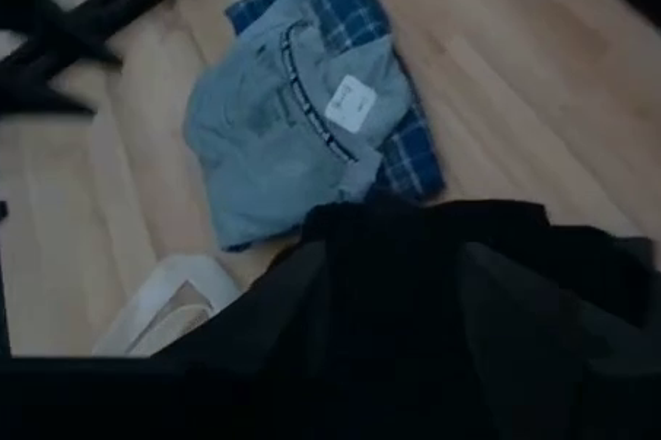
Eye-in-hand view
[INFO] depth to the white label: 43.4 centimeters
[INFO] width of the white label: 3.6 centimeters
